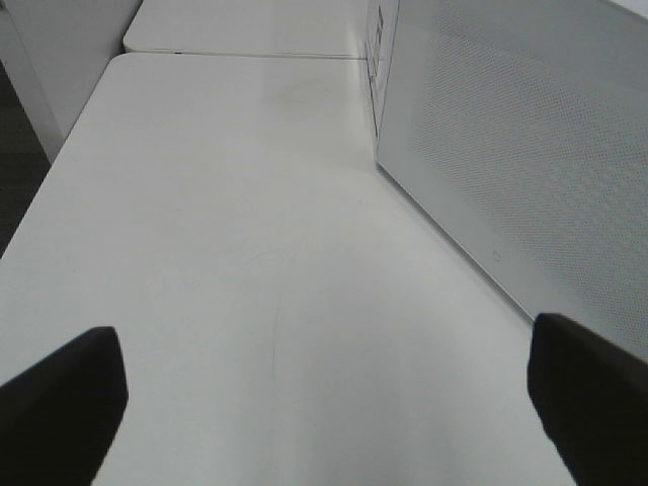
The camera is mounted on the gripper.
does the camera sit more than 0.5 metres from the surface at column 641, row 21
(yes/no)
No
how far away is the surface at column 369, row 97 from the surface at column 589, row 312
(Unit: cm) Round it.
38 centimetres
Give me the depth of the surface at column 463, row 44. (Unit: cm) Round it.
37 centimetres
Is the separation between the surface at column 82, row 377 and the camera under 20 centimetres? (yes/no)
Yes
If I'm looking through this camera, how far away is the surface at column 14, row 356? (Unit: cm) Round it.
38 centimetres
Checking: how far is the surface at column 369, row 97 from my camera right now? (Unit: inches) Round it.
25 inches
